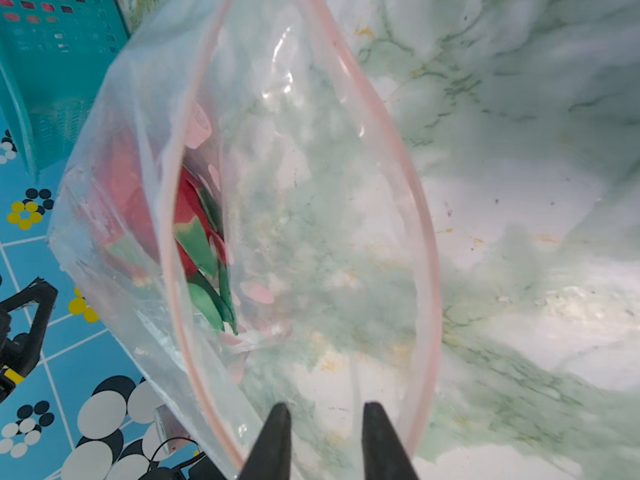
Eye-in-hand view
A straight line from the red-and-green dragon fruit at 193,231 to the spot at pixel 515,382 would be 23.7 cm long.
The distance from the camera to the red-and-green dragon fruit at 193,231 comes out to 29.2 cm.
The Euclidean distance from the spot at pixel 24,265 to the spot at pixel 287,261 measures 61.9 cm.
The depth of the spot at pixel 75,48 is 29.5 cm.
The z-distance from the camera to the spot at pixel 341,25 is 15.2 cm.
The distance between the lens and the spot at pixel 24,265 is 62.2 cm.
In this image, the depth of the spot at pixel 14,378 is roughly 31.9 cm.
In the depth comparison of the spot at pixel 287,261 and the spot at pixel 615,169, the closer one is the spot at pixel 615,169.
